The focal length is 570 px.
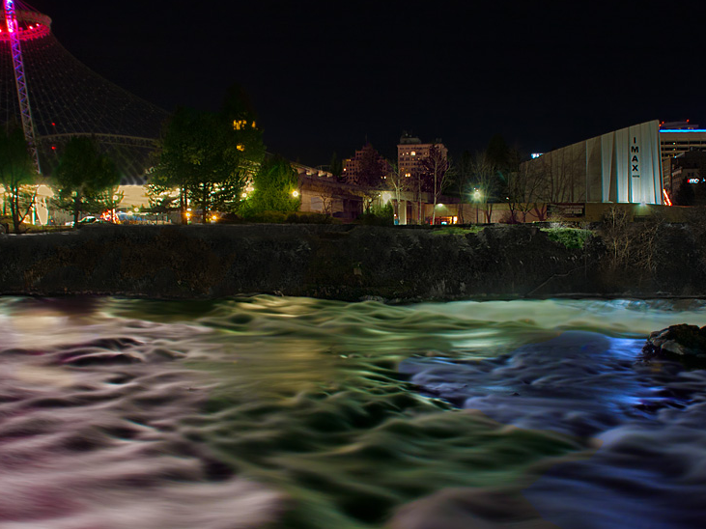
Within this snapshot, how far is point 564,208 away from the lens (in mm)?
47655

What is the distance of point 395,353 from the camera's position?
14.1m

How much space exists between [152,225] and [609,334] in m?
19.7

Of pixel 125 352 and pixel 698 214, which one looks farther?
pixel 698 214

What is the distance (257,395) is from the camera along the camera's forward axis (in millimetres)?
10442

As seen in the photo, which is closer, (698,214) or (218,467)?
(218,467)

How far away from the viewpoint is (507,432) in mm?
8244

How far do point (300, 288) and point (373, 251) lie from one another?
3610 mm

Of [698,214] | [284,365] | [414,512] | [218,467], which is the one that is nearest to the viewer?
[414,512]

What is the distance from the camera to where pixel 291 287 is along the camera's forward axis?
23829 millimetres

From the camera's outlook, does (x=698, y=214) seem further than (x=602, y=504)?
Yes

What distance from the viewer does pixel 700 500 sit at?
20.0ft

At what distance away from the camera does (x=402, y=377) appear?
11724 millimetres

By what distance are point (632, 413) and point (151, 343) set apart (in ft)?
36.8

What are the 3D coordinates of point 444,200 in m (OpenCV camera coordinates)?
(11.43, -7.95, 70.82)

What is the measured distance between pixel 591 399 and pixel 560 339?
19.5 feet

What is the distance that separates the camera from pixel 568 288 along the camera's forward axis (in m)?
24.7

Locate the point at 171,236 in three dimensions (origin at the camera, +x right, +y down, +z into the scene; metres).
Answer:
(-7.58, -1.15, 24.49)

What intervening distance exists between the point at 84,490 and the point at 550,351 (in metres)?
11.0

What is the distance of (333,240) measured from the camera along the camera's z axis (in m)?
25.4

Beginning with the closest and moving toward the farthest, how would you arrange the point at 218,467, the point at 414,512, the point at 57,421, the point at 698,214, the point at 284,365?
1. the point at 414,512
2. the point at 218,467
3. the point at 57,421
4. the point at 284,365
5. the point at 698,214

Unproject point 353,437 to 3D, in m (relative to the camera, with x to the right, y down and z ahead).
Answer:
(0.02, 2.47, 8.16)

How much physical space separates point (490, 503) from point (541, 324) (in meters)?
12.6
